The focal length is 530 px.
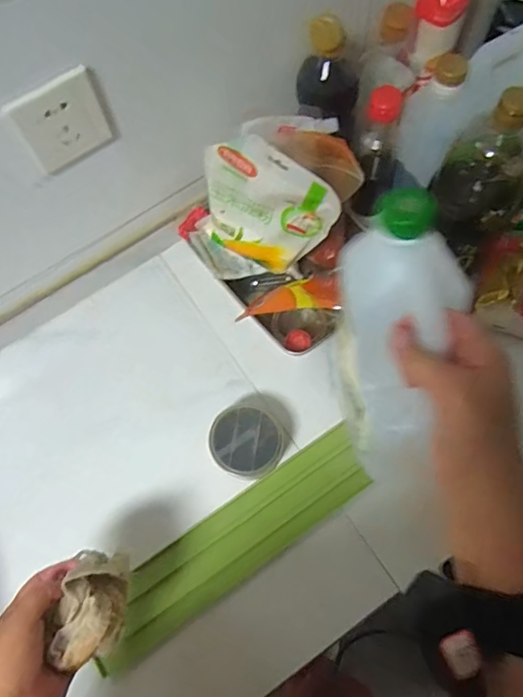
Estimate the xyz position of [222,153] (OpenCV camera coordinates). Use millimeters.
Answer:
(-42, -207, 565)

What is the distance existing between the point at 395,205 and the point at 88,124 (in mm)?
342

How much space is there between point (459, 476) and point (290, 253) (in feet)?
1.329

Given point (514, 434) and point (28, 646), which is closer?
point (514, 434)

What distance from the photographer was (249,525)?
61.8 centimetres

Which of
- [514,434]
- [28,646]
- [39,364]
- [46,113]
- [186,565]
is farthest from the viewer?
[39,364]

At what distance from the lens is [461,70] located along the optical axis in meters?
0.564

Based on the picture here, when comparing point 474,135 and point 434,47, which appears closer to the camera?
point 474,135

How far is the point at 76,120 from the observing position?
51.8cm

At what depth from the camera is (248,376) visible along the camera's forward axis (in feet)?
2.253

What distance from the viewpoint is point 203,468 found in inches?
25.77

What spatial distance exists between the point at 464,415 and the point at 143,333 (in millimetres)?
495

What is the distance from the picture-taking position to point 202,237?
70.6 cm

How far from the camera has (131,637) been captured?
22.47 inches

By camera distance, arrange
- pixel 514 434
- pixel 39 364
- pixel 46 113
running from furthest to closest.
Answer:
pixel 39 364, pixel 46 113, pixel 514 434

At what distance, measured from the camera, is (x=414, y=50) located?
2.011ft

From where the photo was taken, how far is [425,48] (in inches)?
24.03

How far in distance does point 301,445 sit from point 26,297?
0.402 meters

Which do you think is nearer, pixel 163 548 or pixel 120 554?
pixel 120 554

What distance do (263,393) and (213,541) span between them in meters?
0.186

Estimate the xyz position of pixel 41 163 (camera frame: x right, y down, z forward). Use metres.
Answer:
(-0.220, -0.184, 0.529)

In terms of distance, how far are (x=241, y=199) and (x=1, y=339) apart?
0.371 metres

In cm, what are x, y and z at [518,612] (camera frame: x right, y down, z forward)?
(14.9, 15.3, 30.6)
